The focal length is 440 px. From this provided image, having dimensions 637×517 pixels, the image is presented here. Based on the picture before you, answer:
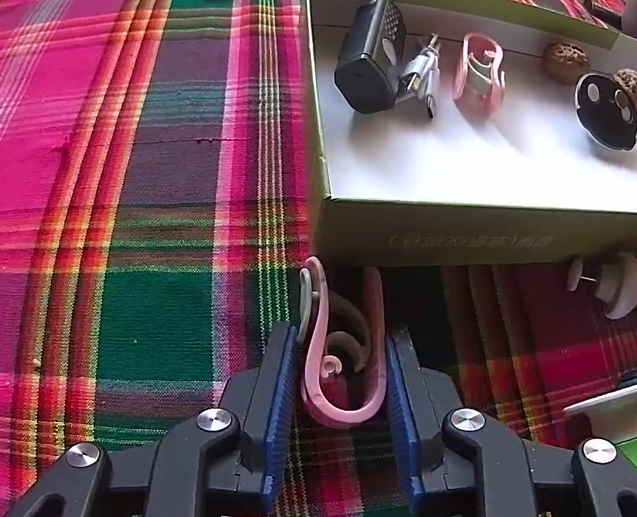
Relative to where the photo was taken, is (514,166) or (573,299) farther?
(514,166)

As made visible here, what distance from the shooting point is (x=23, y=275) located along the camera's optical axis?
128 mm

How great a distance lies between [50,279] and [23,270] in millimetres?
13

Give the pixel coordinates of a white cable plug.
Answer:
[419,74]

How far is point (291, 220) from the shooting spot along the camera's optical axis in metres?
0.151

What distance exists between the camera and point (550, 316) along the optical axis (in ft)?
0.471

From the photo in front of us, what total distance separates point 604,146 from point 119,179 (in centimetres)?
23.5

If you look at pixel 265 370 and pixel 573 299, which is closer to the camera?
pixel 265 370

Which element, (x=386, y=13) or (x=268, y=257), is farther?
(x=386, y=13)

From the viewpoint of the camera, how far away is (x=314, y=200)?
126 mm

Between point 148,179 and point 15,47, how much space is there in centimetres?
14.7

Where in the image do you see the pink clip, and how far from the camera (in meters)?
[339,367], 0.114 meters

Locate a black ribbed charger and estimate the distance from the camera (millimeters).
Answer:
(370, 56), 155 millimeters

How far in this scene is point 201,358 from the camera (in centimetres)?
12.5

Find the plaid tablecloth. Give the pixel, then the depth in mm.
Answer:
[69, 141], 157 mm

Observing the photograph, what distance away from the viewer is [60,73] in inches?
6.99

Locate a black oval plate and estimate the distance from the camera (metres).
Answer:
(608, 110), 0.183 metres

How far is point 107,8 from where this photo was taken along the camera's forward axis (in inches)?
8.09

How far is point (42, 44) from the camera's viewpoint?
0.614 feet

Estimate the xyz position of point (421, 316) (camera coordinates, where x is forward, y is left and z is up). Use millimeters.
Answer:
(139, -33, -19)

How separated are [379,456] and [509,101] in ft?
0.581

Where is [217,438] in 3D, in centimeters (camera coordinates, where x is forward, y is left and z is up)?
(7.7, 1.9, -3.4)

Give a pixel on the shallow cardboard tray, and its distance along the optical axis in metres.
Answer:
(522, 233), 0.129 metres
